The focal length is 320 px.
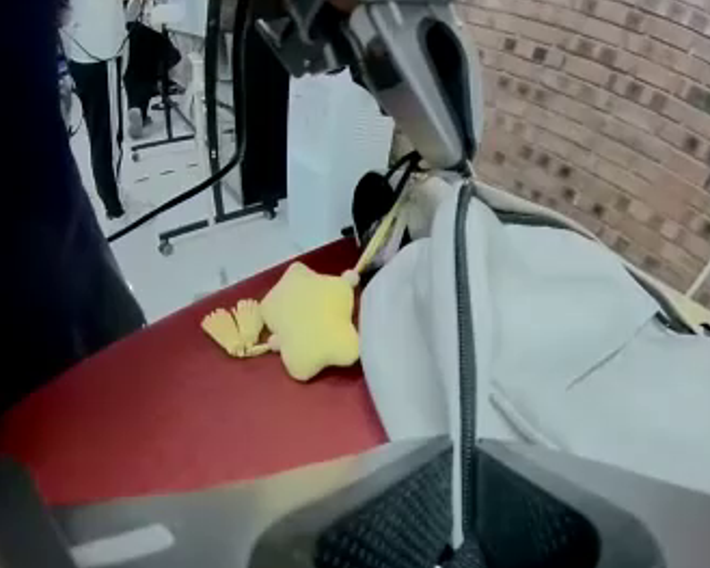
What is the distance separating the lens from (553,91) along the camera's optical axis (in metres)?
0.731

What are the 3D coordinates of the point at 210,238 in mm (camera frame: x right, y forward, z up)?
(-655, 1509, 197)

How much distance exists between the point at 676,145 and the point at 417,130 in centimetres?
86.1

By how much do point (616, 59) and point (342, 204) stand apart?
1.000m

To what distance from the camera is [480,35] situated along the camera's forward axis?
0.833 meters

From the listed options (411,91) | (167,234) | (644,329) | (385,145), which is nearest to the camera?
(411,91)

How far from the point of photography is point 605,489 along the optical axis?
0.053m

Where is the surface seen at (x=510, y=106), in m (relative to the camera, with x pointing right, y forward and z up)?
(0.450, 0.857, 0.564)

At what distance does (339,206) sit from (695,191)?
1148 millimetres

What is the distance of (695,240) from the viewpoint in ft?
1.796

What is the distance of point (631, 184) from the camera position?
0.651 meters

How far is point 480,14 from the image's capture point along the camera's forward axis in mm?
799

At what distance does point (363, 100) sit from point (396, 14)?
950mm

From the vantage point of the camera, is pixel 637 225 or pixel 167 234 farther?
pixel 167 234

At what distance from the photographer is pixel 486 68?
0.864 m

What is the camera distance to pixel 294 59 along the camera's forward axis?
0.697 ft

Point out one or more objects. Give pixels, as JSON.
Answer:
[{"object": "zipper tape", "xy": [465, 353]}]
